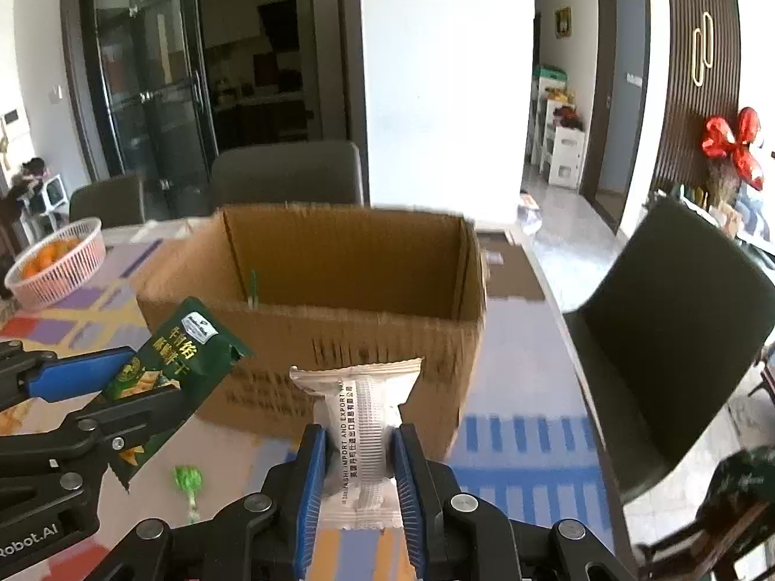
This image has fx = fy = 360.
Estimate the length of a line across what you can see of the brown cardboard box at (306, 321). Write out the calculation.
Real size ≈ 20.1 cm
Endpoints: (289, 437), (323, 206)
Size in the image = √((323 - 289)² + (437 - 206)²) = 233 px
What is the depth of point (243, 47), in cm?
263.2
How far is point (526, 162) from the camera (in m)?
3.421
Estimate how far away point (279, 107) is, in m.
2.831
